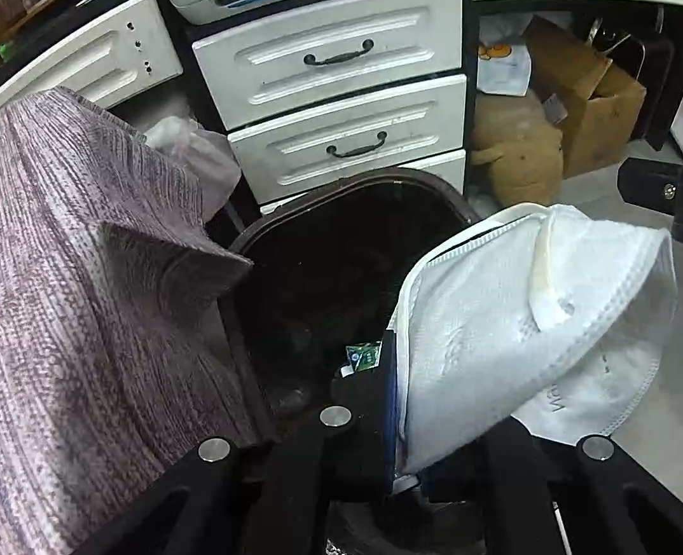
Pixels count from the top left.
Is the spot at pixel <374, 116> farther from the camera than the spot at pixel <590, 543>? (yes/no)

yes

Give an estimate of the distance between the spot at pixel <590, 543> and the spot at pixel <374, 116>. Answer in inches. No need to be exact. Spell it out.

twenty-seven inches

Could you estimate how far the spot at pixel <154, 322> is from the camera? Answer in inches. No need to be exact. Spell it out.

six inches

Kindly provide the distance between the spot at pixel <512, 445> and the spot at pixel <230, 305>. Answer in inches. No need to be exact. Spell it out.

ten inches

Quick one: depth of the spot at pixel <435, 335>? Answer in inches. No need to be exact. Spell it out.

four inches

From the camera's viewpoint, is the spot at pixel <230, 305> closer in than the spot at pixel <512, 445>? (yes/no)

no

